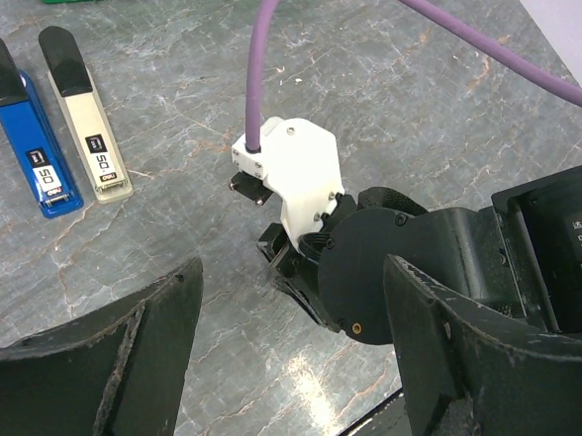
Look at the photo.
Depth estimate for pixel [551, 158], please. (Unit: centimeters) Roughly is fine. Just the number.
56

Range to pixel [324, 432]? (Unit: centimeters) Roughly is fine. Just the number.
34

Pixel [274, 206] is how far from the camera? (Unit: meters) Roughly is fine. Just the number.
0.40

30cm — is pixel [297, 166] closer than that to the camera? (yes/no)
yes

